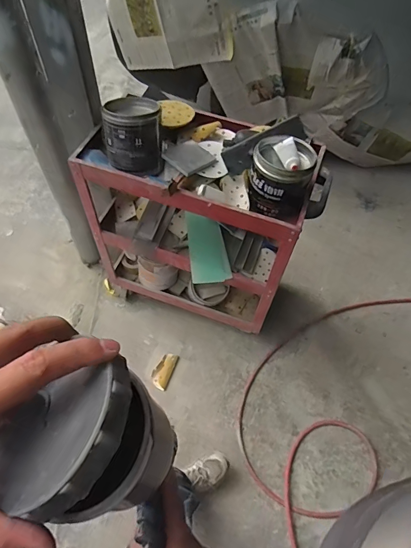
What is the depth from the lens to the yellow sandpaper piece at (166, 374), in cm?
144.7
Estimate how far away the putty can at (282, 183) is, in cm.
92.5
